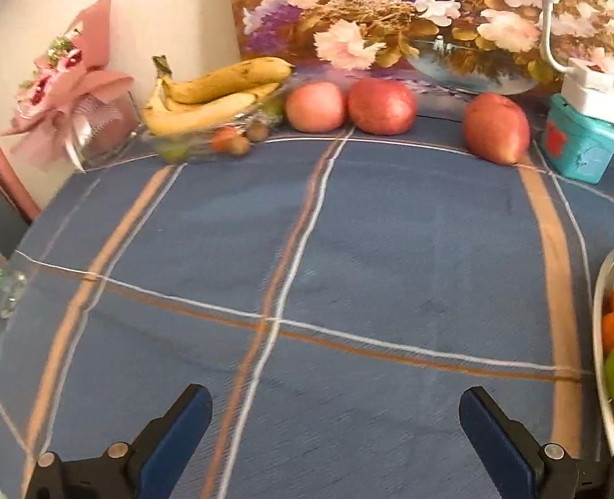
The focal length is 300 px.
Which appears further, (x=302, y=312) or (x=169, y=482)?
(x=302, y=312)

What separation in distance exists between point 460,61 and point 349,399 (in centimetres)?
37.1

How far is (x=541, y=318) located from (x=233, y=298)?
0.711 feet

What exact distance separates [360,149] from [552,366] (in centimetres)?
25.8

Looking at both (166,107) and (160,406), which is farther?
(166,107)

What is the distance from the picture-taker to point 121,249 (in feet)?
0.90

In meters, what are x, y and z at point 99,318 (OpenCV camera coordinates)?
(-0.194, 0.054, 0.222)

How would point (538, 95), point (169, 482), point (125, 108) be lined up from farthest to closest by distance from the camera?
point (125, 108), point (538, 95), point (169, 482)

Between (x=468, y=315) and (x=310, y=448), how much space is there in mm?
126

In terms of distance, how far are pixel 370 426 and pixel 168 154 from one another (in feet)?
1.23

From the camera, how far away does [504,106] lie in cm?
22.2

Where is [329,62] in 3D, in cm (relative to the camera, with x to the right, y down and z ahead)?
(2.3, -24.3, 32.9)

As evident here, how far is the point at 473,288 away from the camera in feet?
0.58

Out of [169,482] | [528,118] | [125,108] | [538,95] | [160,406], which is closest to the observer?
[169,482]

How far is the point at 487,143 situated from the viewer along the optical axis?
24.2 centimetres

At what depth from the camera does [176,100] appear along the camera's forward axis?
1.119 ft

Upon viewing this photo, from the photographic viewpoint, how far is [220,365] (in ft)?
0.57

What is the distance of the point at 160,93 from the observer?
0.34 metres

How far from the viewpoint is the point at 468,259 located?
190mm

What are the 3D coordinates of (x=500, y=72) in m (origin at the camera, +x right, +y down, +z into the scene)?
(0.219, -0.227, 0.256)

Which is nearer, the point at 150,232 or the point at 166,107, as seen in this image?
the point at 150,232

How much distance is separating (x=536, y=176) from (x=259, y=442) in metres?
0.34

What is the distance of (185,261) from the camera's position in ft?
0.79
